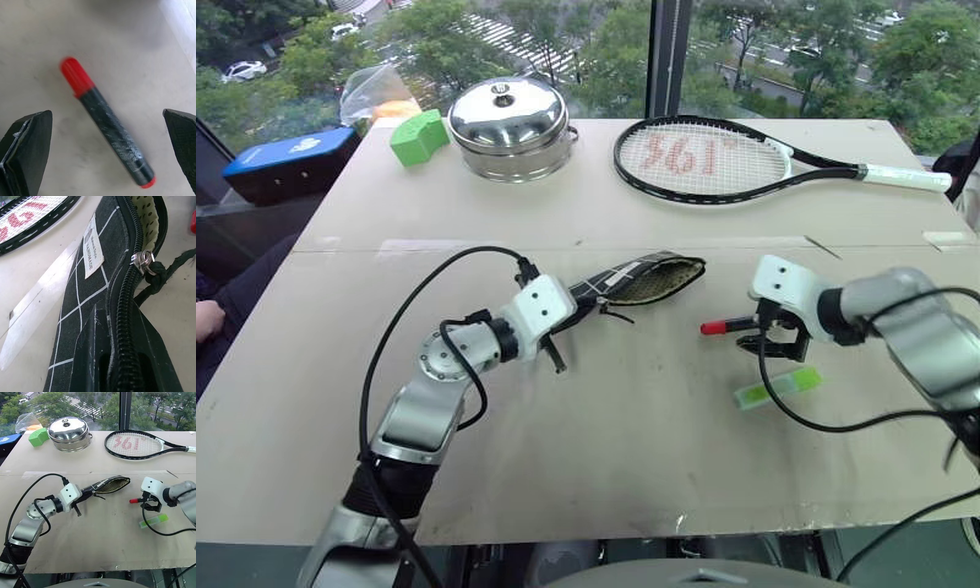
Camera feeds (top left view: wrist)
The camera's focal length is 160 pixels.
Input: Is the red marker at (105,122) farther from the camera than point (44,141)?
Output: Yes.
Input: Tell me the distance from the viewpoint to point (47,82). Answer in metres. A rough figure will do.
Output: Point (47,82) sits about 0.12 m away.
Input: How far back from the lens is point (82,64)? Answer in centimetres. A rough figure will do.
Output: Looks like 13 cm.
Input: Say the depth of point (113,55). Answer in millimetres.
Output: Roughly 136 mm.
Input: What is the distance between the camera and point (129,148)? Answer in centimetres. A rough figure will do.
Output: Point (129,148) sits about 12 cm away.
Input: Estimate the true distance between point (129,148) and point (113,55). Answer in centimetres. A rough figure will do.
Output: I get 7 cm.
